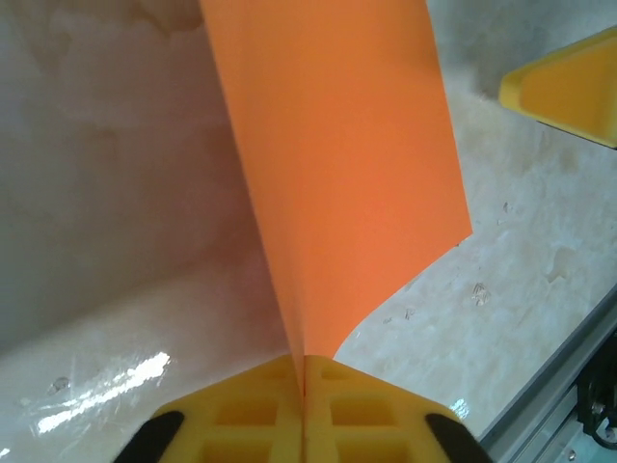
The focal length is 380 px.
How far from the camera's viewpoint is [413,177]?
0.183 m

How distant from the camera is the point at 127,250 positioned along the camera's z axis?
11.5 centimetres

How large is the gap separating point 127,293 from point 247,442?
0.075 meters

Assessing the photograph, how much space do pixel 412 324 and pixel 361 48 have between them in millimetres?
134

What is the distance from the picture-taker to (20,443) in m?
0.106

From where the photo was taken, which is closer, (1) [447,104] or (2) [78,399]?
(2) [78,399]

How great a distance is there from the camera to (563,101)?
129 mm

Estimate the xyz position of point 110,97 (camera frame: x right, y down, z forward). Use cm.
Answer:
(-5.4, -3.9, 10.6)

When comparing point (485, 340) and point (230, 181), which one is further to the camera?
point (485, 340)

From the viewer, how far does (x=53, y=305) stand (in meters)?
0.106

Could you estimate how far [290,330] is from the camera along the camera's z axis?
15.3 centimetres

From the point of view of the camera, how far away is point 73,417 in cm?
11.2

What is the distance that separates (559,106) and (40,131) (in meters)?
0.162

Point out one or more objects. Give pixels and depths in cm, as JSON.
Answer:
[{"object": "sheet", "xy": [336, 164], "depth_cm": 15.6}, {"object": "table", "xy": [107, 251], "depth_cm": 11.1}]

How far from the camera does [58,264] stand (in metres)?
0.105

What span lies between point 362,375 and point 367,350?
0.351ft

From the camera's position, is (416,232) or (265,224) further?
(416,232)

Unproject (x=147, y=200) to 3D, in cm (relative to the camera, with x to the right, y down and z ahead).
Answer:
(-4.7, -1.1, 11.6)
